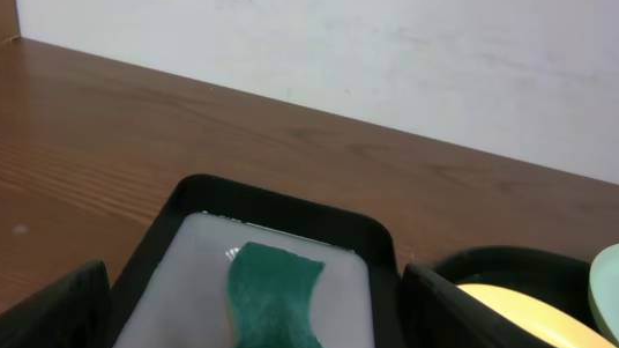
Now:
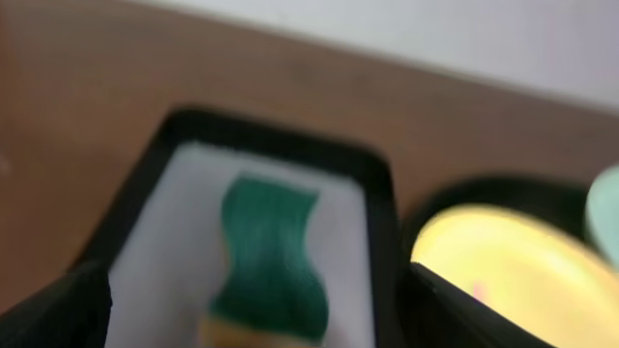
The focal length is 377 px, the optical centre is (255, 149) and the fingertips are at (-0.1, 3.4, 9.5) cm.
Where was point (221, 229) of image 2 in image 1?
[226, 297]
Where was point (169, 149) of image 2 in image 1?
[179, 215]
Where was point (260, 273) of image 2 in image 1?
[265, 342]
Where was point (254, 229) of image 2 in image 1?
[260, 296]
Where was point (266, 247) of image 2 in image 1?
[271, 315]
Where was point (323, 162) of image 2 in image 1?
[327, 233]
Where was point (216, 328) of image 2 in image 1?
out of view
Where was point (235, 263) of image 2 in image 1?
[240, 331]
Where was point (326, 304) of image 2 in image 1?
out of view
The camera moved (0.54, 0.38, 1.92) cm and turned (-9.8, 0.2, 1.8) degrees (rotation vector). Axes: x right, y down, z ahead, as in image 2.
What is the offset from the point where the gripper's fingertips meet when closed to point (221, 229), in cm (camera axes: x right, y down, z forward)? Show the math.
Match in image 1: (226, 297)
Lens distortion: small
Corrected for the turn = (226, 297) rotated by (9.8, -0.2, -1.8) degrees = (230, 227)
Shift in x = 230 - 221 = 9 px, too small to triangulate
Estimated depth ≈ 25.4 cm
Right of the camera = (x - centre x) × depth / focal length = (221 - 255) × 25.4 / 377 = -2.3 cm
Down from the camera = (y - centre y) × depth / focal length = (229 - 149) × 25.4 / 377 = 5.4 cm
Offset = (right, down, depth) - fingertips = (-2.3, 5.4, 25.4) - (-0.1, 3.4, 9.5) = (-2.2, 2.0, 15.9) cm
Would the fingertips close on that exact spot? no
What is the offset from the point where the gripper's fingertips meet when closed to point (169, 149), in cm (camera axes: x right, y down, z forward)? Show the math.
Match in image 1: (179, 215)
Lens distortion: small
Corrected for the turn = (179, 215) rotated by (9.8, -0.2, -1.8) degrees = (180, 152)
Shift in x = 180 - 169 = 11 px
Pixels from centre = 180 - 255 = -75 px
Depth = (focal length × move right - pixels from centre × move ahead) / shift = (377 × 0.54 - (-75) × 1.92) / 11 = (203.58 - (-144)) / 11 = 347.58 / 11 = 31.6 cm
Right of the camera = (x - centre x) × depth / focal length = (169 - 255) × 31.6 / 377 = -7.2 cm
Down from the camera = (y - centre y) × depth / focal length = (149 - 149) × 31.6 / 377 = 0.0 cm
Offset = (right, down, depth) - fingertips = (-7.2, 0.0, 31.6) - (-0.1, 3.4, 9.5) = (-7.1, -3.4, 22.1) cm
Would the fingertips close on that exact spot? no
